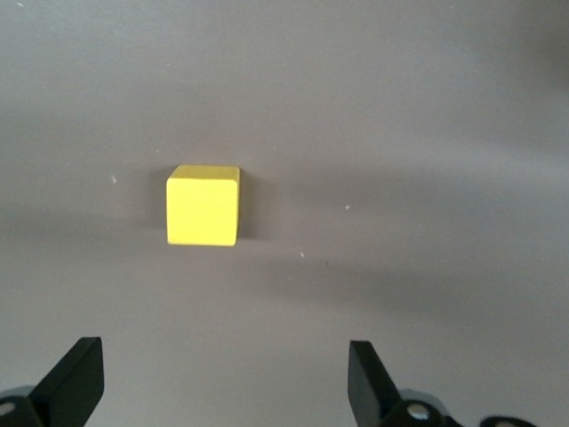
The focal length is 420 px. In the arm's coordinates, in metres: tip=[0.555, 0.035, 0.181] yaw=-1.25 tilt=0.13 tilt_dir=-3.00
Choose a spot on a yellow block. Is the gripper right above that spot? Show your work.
Yellow block: at (203, 193)
Where the gripper would land: (247, 214)
Offset right in the image ≈ -0.028 m
Offset up in the image ≈ 0.029 m
Image right, in the arm's axes = (cos(yaw), sin(yaw)) = (cos(-1.25), sin(-1.25)) = (0.315, -0.949)
Image up, in the arm's axes = (-sin(yaw), cos(yaw)) = (0.949, 0.315)
Move = offset right × image right + offset up × image up = -0.028 × (0.315, -0.949) + 0.029 × (0.949, 0.315) = (0.019, 0.036) m
New position = tip + move = (0.555, 0.035) + (0.019, 0.036) = (0.574, 0.071) m
Distance to move = √(0.019² + 0.036²) = 0.041 m
Lined up (within 0.02 m)? 0.041 ≥ 0.02, so no
